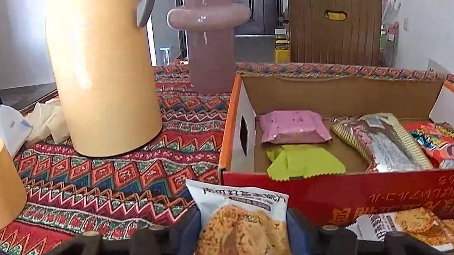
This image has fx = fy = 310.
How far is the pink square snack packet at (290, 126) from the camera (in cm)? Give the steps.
True size ≈ 8.5 cm
Endpoints: (261, 127), (325, 126)
Size in pixels = √((325 − 261)² + (127 − 126)²) = 64 px
Distance from the camera = focal length × true size ÷ size in pixels = 310 × 8.5 ÷ 64 = 41.2 cm
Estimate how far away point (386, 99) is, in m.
0.417
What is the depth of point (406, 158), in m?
0.294
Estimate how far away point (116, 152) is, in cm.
37.1
